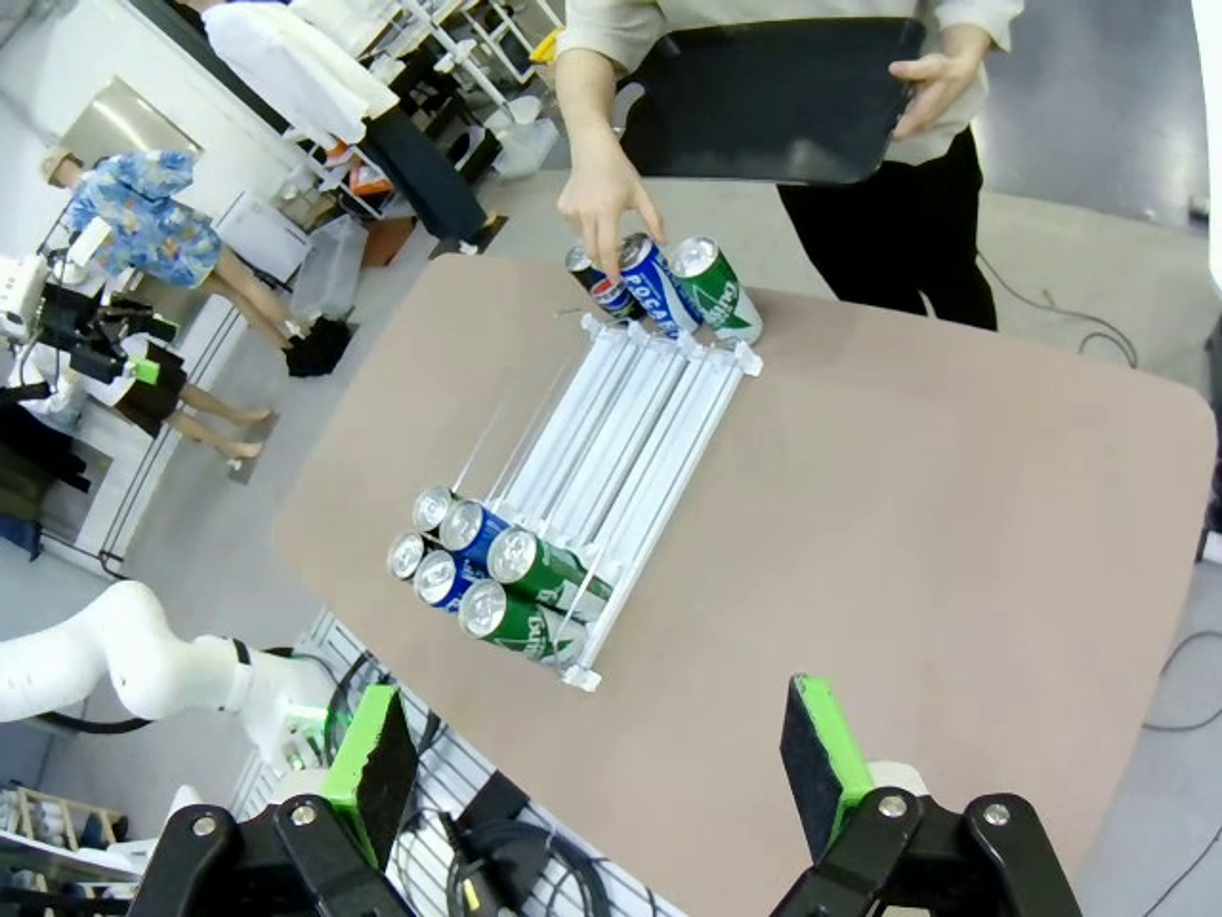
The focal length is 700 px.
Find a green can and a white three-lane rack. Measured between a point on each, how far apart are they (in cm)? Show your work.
Green can: at (701, 268), depth ≈ 63.3 cm
White three-lane rack: at (600, 467), depth ≈ 75.7 cm
Difference in the image plane ≈ 21.0 cm
Depth difference = 75.7 − 63.3 = 12.4 cm
Straight-line distance = √(difference in the image plane² + depth difference²) = √(21.0² + 12.4²) = 24.4 cm
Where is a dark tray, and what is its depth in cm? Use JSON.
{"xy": [795, 100], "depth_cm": 59.4}
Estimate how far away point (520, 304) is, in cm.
97.3
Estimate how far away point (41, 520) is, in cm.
296.5
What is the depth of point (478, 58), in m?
3.064
